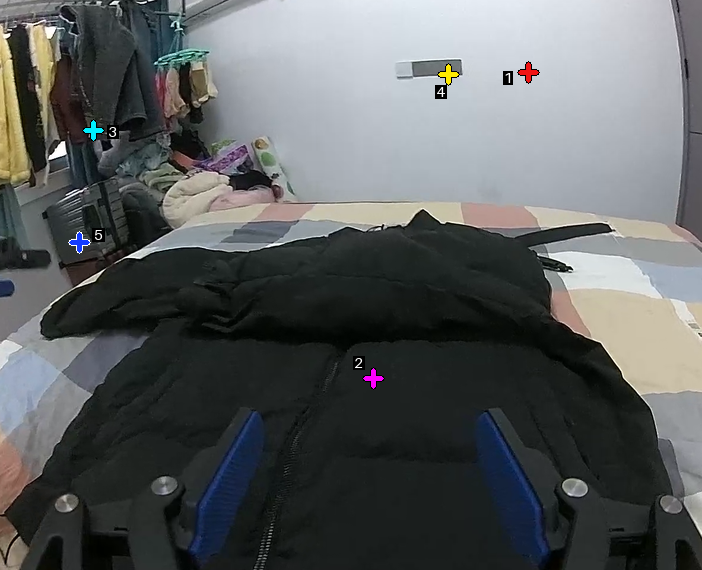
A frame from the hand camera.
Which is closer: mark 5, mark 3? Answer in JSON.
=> {"value": "mark 3"}
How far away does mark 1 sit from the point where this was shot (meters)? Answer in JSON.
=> {"value_m": 1.44}
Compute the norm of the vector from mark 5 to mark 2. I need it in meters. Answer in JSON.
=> {"value_m": 2.13}
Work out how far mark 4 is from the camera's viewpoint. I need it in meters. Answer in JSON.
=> {"value_m": 1.61}
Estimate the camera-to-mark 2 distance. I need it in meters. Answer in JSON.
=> {"value_m": 0.32}
